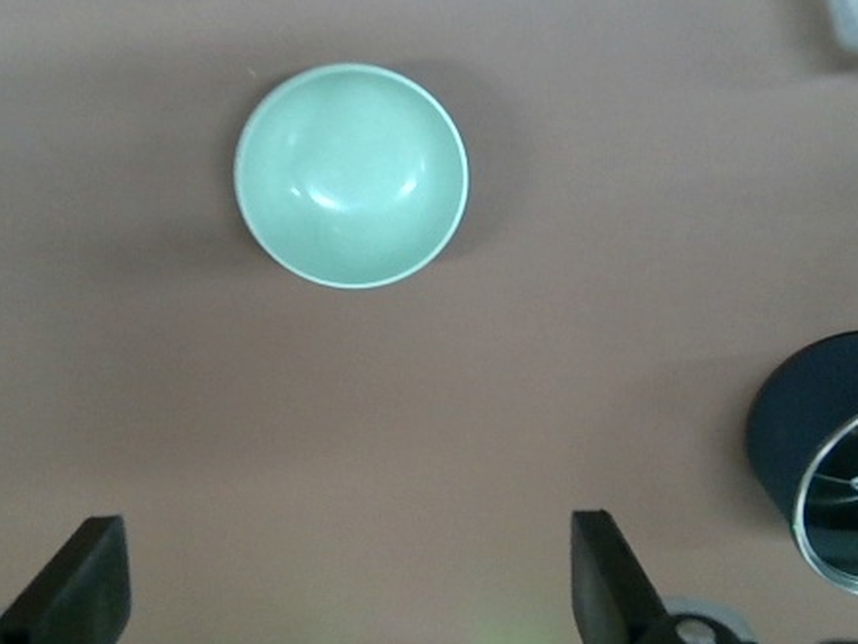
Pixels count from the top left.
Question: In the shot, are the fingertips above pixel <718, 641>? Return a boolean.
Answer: True.

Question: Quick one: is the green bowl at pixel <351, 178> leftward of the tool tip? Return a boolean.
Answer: True

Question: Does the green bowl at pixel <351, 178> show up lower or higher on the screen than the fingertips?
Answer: Higher.

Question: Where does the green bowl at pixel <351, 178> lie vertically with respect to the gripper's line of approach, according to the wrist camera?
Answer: Up 67 millimetres.

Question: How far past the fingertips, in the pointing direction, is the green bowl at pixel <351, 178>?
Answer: About 330 millimetres.

